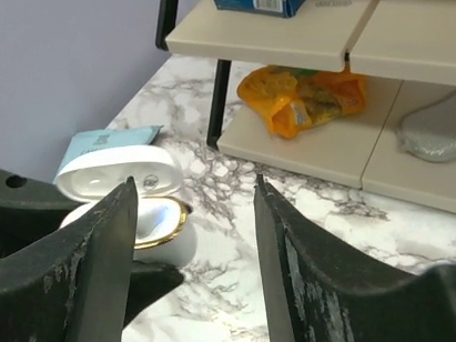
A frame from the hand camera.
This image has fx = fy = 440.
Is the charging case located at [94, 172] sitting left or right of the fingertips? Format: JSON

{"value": "left"}

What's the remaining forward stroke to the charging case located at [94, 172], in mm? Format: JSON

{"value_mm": 21}

